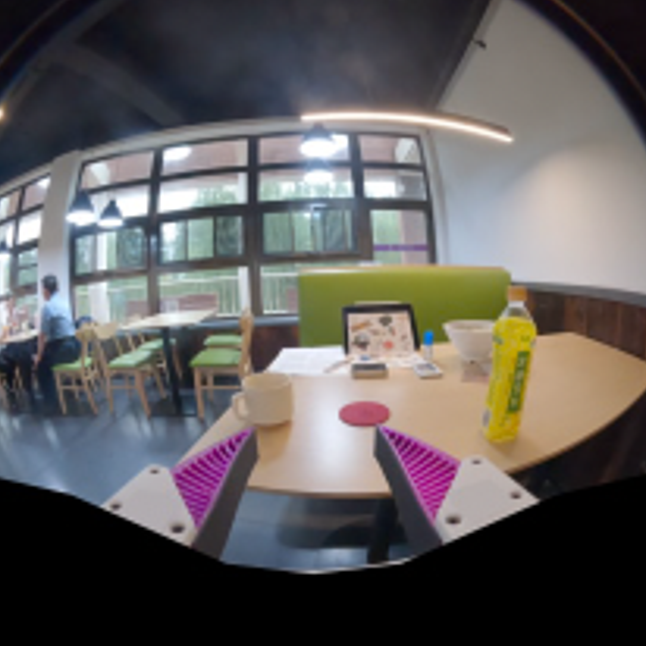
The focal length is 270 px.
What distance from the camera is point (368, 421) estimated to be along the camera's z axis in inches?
17.46

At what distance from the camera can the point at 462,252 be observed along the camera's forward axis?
265.2cm

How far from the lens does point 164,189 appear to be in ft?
9.714

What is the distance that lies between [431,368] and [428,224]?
3134mm

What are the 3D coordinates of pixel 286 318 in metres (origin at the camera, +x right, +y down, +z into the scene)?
(-0.445, -0.059, 3.369)

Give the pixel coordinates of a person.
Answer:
[54,330]

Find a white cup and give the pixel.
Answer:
(264, 402)

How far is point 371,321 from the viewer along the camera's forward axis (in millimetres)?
929

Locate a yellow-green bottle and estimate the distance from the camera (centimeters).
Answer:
(512, 368), 30.4 centimeters

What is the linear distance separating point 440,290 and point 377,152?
2.695 m

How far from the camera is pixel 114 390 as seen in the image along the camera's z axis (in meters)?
2.291

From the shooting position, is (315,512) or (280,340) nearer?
(315,512)

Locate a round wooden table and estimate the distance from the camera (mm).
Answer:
(434, 415), 447 mm

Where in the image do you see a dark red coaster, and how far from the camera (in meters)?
(365,415), 0.469 meters

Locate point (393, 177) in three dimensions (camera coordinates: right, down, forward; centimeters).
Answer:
(95.2, -194.2, 320.1)

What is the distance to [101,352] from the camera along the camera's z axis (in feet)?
5.922

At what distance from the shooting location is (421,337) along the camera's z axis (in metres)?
1.502

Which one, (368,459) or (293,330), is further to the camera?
(293,330)

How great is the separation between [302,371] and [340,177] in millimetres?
3194

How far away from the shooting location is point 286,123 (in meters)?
2.842

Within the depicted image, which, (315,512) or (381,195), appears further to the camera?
(381,195)

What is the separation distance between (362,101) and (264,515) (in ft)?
12.862

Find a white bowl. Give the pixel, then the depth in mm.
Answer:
(471, 343), 668 mm
